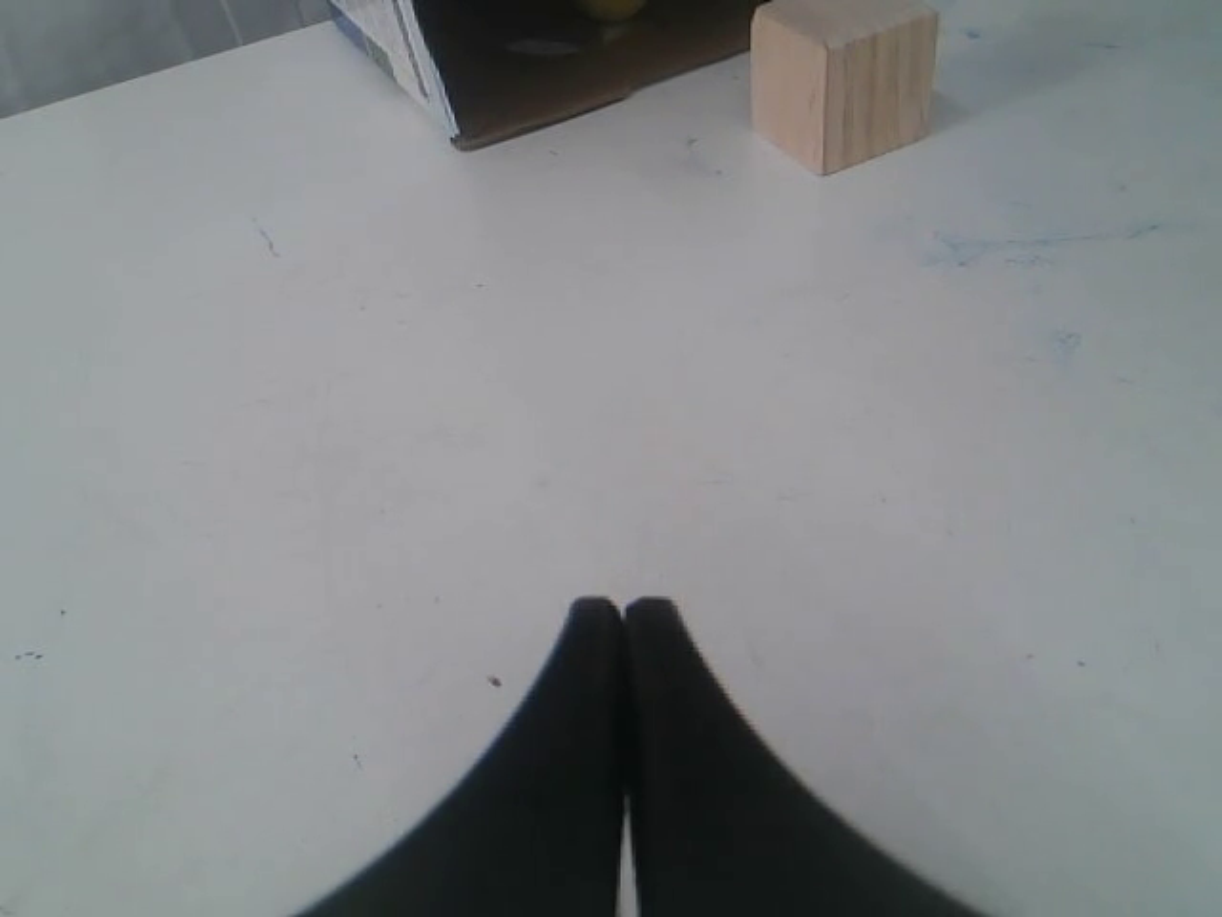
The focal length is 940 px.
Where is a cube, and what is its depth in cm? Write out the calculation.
Position in the image: (842, 67)
Edge pixels: (751, 86), (930, 86)
Size in pixels = 930 − 751 = 179 px
Actual size ≈ 8.4 cm
Depth = focal length × actual size ÷ size in pixels = 940 × 8.4 ÷ 179 = 44.1 cm
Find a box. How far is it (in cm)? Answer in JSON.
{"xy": [499, 67], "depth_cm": 56.4}
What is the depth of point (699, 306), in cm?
38.3
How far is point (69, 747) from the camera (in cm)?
26.3
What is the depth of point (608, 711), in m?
0.088
